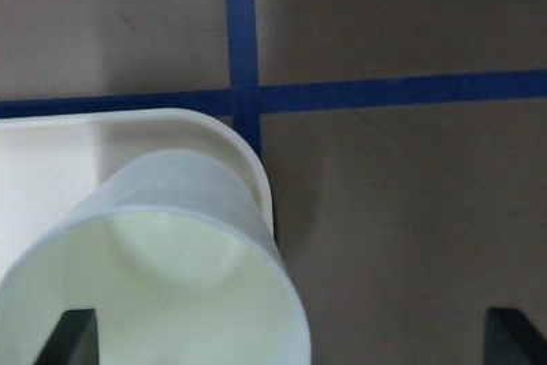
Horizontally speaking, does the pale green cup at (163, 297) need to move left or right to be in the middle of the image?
Right
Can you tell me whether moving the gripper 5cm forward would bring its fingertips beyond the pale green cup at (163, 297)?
No
